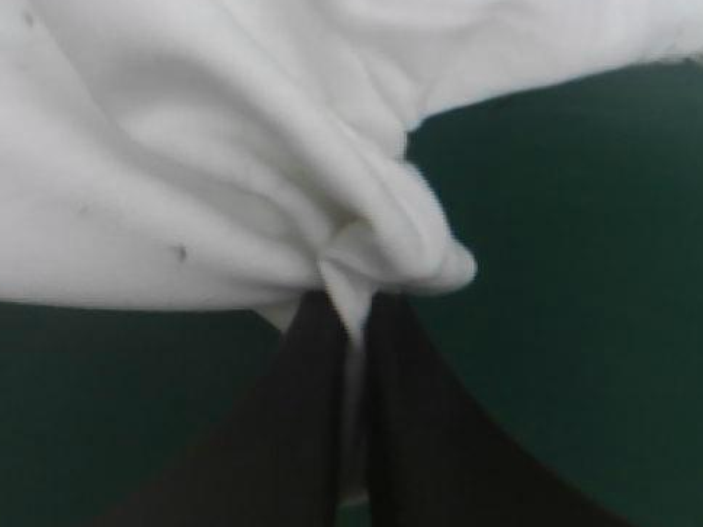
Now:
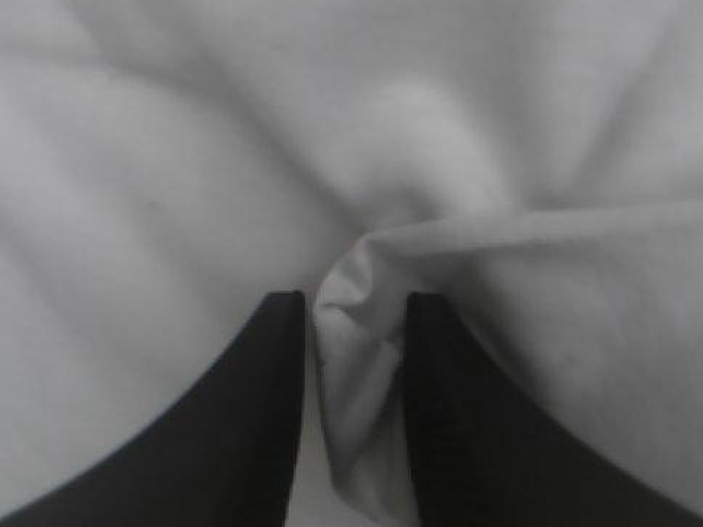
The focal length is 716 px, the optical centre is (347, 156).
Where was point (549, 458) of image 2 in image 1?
on the gripper
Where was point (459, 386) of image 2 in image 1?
on the gripper
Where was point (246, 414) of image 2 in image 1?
on the gripper
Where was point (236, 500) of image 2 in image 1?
on the gripper
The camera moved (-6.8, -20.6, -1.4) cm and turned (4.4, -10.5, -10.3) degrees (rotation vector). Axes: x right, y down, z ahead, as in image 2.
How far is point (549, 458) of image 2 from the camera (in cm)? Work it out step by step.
Same point in image 1: it moves with the camera, so can't triangulate
Depth: about 7.3 cm
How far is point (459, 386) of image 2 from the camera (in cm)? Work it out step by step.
Same point in image 1: it moves with the camera, so can't triangulate
Depth: about 8.8 cm
